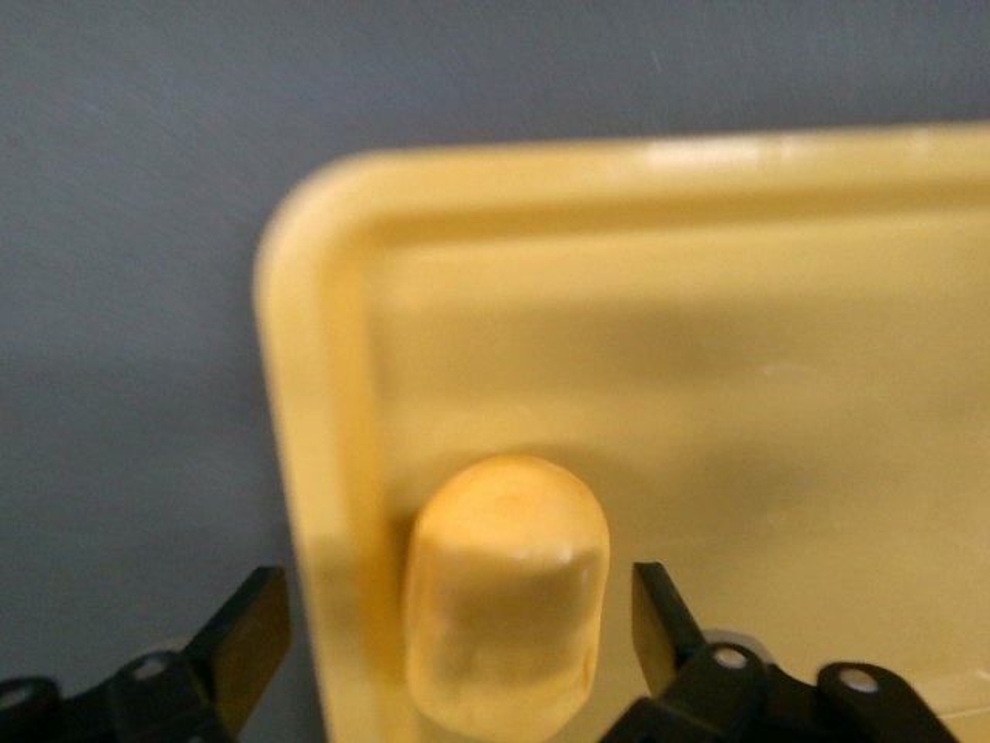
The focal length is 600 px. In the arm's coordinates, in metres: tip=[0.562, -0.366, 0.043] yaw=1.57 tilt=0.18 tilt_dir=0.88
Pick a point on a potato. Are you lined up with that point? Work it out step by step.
Potato: pixel (506, 604)
Where the gripper would land: (460, 594)
Error right in the image ~ 0.013 m
Error up in the image ~ -0.004 m
Image right, in the arm's axes = (cos(yaw), sin(yaw)) = (cos(1.57), sin(1.57)) = (0.001, 1.000)
Image up, in the arm's axes = (-sin(yaw), cos(yaw)) = (-1.000, 0.001)
Move = error right * image right + error up * image up = 0.013 * (0.001, 1.000) + (-0.004) * (-1.000, 0.001) = (0.004, 0.013) m
New position = tip + move = (0.562, -0.366) + (0.004, 0.013) = (0.566, -0.353) m
Length of the move = sqrt(0.004**2 + 0.013**2) = 0.014 m
Lined up (within 0.02 m)? 0.014 < 0.02, so yes
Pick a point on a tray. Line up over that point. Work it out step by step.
Tray: pixel (696, 356)
Where the gripper would land: (460, 594)
Error right in the image ~ 0.087 m
Error up in the image ~ 0.057 m
Image right, in the arm's axes = (cos(yaw), sin(yaw)) = (cos(1.57), sin(1.57)) = (0.001, 1.000)
Image up, in the arm's axes = (-sin(yaw), cos(yaw)) = (-1.000, 0.001)
Move = error right * image right + error up * image up = 0.087 * (0.001, 1.000) + 0.057 * (-1.000, 0.001) = (-0.057, 0.087) m
New position = tip + move = (0.562, -0.366) + (-0.057, 0.087) = (0.505, -0.279) m
Length of the move = sqrt((-0.057)**2 + 0.087**2) = 0.104 m
Lined up to begin with (within 0.02 m)? 0.104 >= 0.02, so no
